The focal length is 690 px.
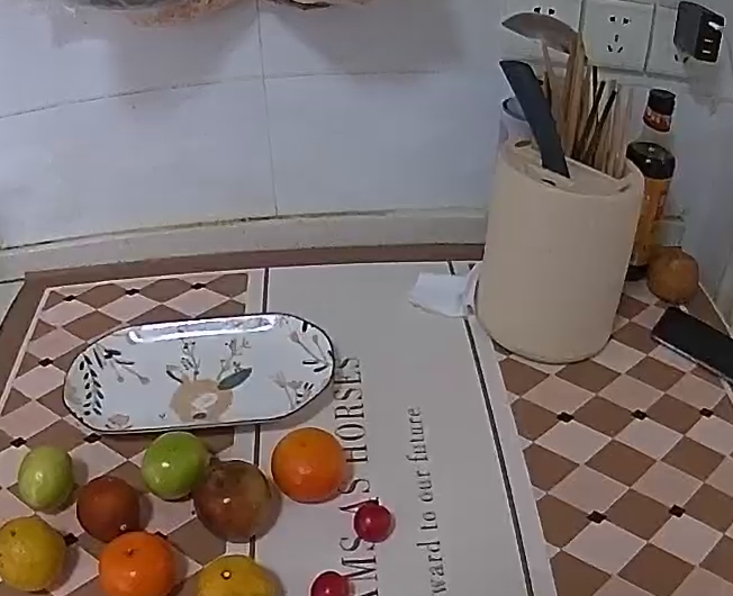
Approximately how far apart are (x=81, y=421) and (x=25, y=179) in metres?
0.354

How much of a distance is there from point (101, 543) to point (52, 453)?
93mm

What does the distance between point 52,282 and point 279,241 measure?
0.300m

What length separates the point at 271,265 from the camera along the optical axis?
2.806 ft

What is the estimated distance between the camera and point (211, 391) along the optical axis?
672 millimetres

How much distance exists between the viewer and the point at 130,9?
586 mm

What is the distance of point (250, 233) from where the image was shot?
86.5cm

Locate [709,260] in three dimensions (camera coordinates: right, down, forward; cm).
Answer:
(49.8, -7.6, 93.1)

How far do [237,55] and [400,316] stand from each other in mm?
344

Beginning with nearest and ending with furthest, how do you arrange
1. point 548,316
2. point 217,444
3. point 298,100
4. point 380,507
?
point 380,507, point 217,444, point 548,316, point 298,100

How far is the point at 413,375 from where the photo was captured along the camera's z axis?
70.3 centimetres

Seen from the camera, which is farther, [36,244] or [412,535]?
[36,244]

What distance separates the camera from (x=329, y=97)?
773 mm

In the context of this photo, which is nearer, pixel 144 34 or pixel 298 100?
pixel 144 34

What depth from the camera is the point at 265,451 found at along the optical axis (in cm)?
62.3

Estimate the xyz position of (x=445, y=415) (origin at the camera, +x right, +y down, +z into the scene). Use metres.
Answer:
(0.076, 0.111, 0.659)

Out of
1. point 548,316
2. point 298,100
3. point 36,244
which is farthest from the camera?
point 36,244

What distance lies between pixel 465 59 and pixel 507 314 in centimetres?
29.4

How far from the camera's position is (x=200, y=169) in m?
0.814

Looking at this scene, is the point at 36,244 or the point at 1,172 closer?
the point at 1,172

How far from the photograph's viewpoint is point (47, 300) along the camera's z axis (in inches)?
32.09

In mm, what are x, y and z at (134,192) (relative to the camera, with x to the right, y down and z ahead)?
(-281, -138, 822)

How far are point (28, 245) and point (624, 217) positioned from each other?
2.340 feet
